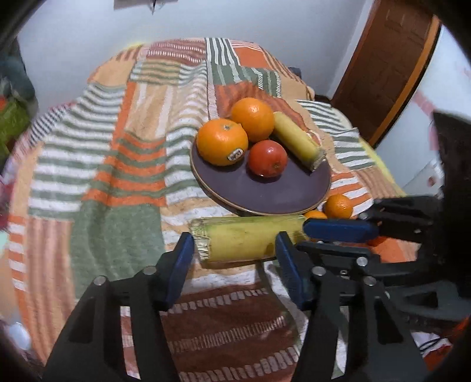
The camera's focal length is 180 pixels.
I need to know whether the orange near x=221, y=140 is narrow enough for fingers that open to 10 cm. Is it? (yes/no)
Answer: Yes
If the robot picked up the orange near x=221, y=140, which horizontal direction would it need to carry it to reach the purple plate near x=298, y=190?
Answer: Right
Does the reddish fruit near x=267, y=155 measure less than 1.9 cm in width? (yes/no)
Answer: No
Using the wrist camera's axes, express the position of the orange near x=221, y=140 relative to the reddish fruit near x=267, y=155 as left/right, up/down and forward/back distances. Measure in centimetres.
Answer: 5.1 cm to the left, 1.7 cm up, 0.2 cm back
